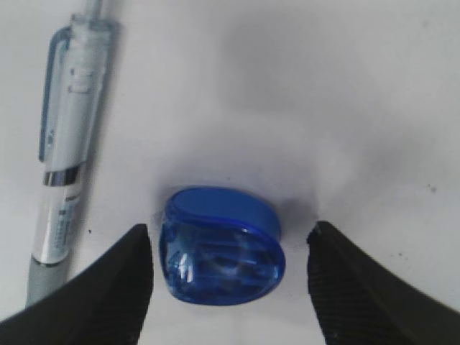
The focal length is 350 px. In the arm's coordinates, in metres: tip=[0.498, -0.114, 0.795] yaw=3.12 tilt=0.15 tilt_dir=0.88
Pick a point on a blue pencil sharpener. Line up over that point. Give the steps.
Blue pencil sharpener: pixel (219, 248)
Going straight down, the gripper lands at: (228, 232)
Gap right in the image ≈ -0.002 m
Gap up in the image ≈ 0.005 m (measured parallel to the ground, though from here the point appears below the landing spot)
Image right, in the arm's axes = (cos(yaw), sin(yaw)) = (cos(3.12), sin(3.12)) = (-1.000, 0.022)
Image up, in the arm's axes = (-sin(yaw), cos(yaw)) = (-0.022, -1.000)
Move = gap right × image right + gap up × image up = -0.002 × (-1.000, 0.022) + 0.005 × (-0.022, -1.000) = (0.002, -0.005) m
Goal = tip + move = (0.498, -0.114) + (0.002, -0.005) = (0.500, -0.119) m
Distance to move = √(0.002² + (-0.005)²) = 0.005 m
Lined up already (within 0.02 m)? 0.005 < 0.02, so yes
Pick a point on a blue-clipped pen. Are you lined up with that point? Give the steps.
Blue-clipped pen: pixel (68, 165)
Going straight down, the gripper lands at: (228, 232)
Gap right in the image ≈ -0.049 m
Gap up in the image ≈ 0.026 m
Image right, in the arm's axes = (cos(yaw), sin(yaw)) = (cos(3.12), sin(3.12)) = (-1.000, 0.022)
Image up, in the arm's axes = (-sin(yaw), cos(yaw)) = (-0.022, -1.000)
Move = gap right × image right + gap up × image up = -0.049 × (-1.000, 0.022) + 0.026 × (-0.022, -1.000) = (0.048, -0.027) m
Goal = tip + move = (0.498, -0.114) + (0.048, -0.027) = (0.546, -0.141) m
Distance to move = √(0.048² + (-0.027)²) = 0.055 m
Lined up (within 0.02 m)? 0.055 ≥ 0.02, so no
